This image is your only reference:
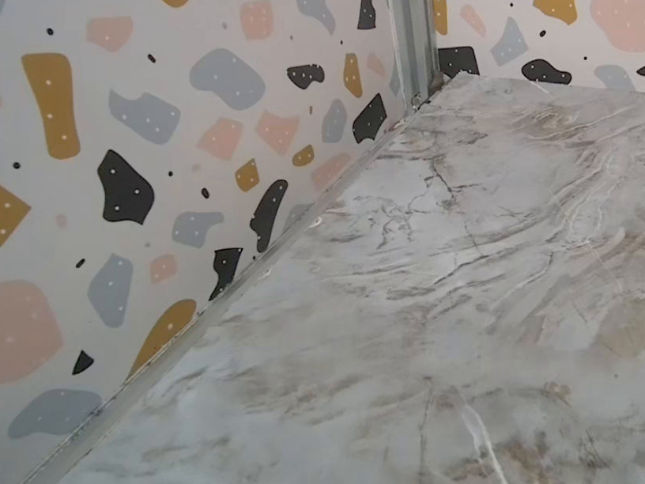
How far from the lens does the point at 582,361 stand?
23.3cm

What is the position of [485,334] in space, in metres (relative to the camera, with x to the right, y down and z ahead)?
(0.084, 0.045, 0.261)

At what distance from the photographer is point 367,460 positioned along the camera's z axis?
0.752 ft

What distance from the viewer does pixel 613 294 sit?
10.13 inches

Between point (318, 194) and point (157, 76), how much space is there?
17.6cm

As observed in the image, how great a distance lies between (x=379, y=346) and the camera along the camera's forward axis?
27.5cm

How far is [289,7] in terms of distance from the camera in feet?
1.37

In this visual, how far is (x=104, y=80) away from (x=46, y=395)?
0.17m

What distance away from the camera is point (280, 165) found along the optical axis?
0.44m

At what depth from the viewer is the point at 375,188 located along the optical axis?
0.39 meters

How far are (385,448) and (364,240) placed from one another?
142mm

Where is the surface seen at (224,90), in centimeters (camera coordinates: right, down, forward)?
(-6.3, -9.7, 38.9)

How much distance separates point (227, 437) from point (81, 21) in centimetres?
21.4

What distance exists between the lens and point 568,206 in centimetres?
32.1

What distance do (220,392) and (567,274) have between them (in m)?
0.19

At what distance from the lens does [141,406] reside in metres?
0.29

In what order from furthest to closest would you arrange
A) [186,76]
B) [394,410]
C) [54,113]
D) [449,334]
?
[186,76], [54,113], [449,334], [394,410]

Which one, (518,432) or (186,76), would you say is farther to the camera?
(186,76)

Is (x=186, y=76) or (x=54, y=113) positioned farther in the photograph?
(x=186, y=76)

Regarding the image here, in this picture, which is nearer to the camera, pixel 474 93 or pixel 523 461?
pixel 523 461

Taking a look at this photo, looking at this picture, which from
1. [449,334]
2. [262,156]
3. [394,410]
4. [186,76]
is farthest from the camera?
[262,156]

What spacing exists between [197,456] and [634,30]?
44.6cm

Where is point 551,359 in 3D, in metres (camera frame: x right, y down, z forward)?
(0.110, 0.054, 0.239)
